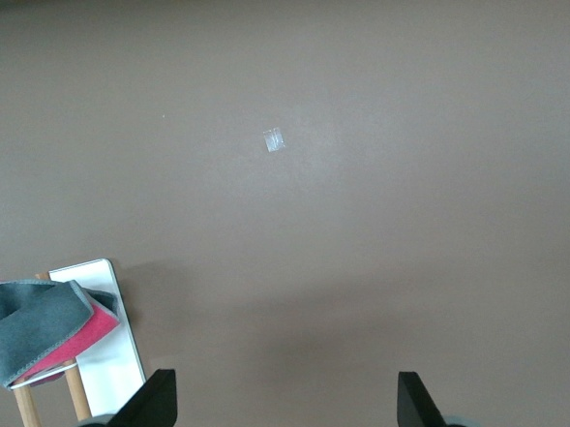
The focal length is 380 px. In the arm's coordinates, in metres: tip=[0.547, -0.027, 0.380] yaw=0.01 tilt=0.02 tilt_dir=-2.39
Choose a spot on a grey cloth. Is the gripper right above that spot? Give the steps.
Grey cloth: at (42, 312)
Where the gripper would land: (310, 251)
Error right in the picture ≈ -0.308 m
Error up in the picture ≈ -0.046 m
Picture right, in the arm's axes = (cos(yaw), sin(yaw)) = (cos(0.01), sin(0.01)) = (1.000, 0.010)
Picture up, in the arm's axes = (-sin(yaw), cos(yaw)) = (-0.010, 1.000)
Move = error right × picture right + error up × picture up = -0.308 × (1.000, 0.010) + (-0.046) × (-0.010, 1.000) = (-0.308, -0.049) m
New position = tip + move = (0.547, -0.027) + (-0.308, -0.049) = (0.239, -0.076) m
Distance to move = √((-0.308)² + (-0.049)²) = 0.312 m
Lined up (within 0.02 m)? 0.312 ≥ 0.02, so no
